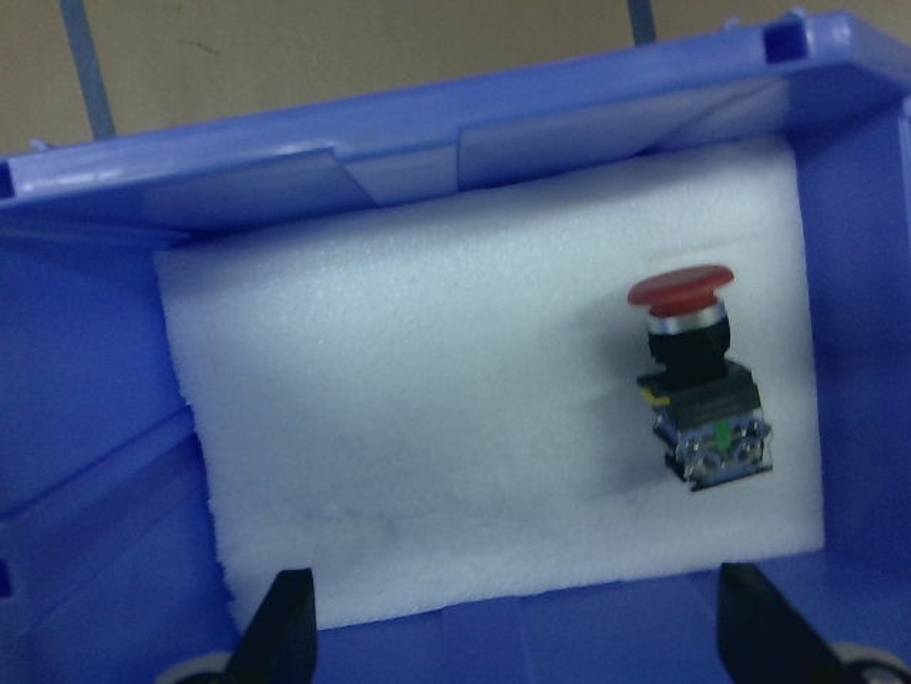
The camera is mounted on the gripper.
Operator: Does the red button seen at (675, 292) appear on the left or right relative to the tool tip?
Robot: right
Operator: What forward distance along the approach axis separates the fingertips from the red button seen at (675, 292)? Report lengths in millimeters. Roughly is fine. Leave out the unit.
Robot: 84
